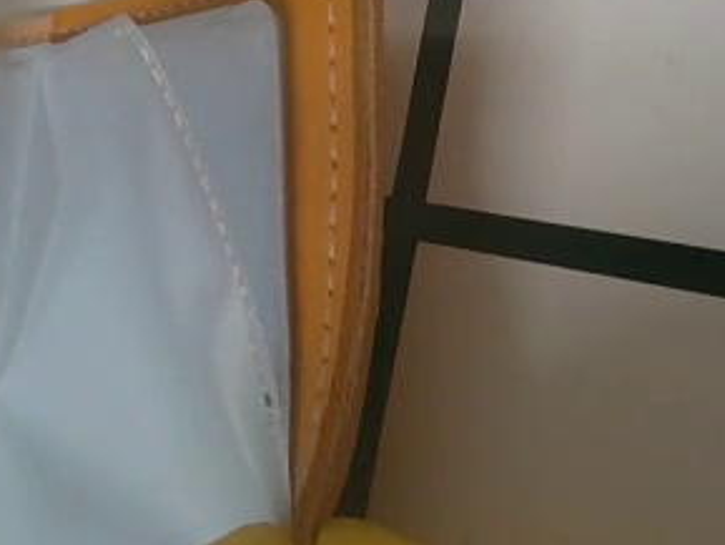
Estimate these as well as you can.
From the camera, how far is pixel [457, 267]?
Approximately 10.0 cm.
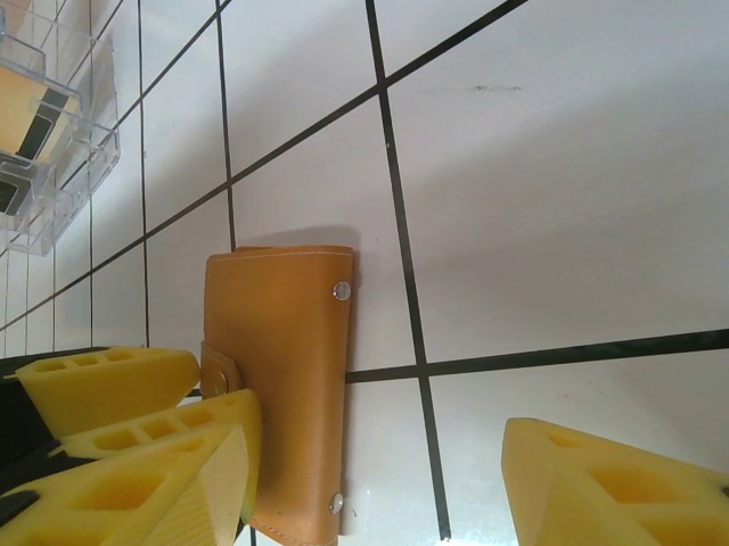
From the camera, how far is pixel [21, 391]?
Approximately 15.0 cm.
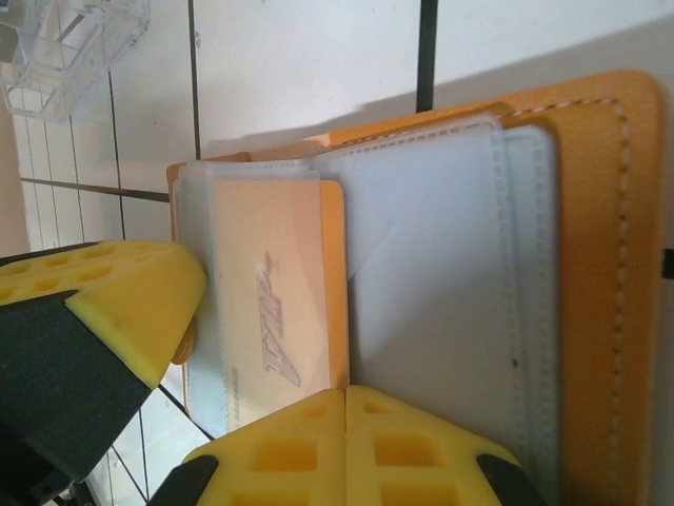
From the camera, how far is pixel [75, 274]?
Approximately 11.9 cm.
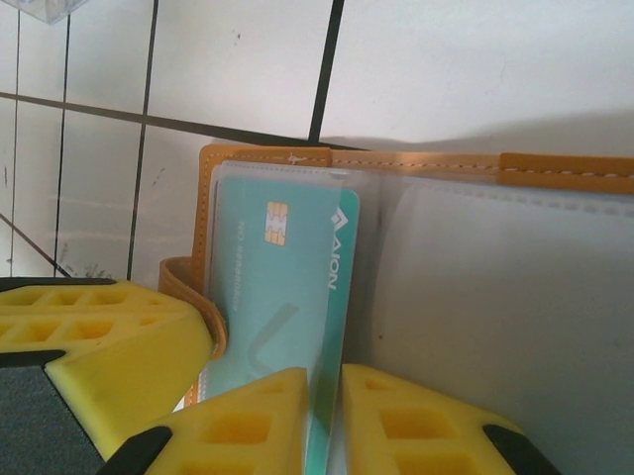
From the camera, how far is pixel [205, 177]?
Approximately 13.2 cm.
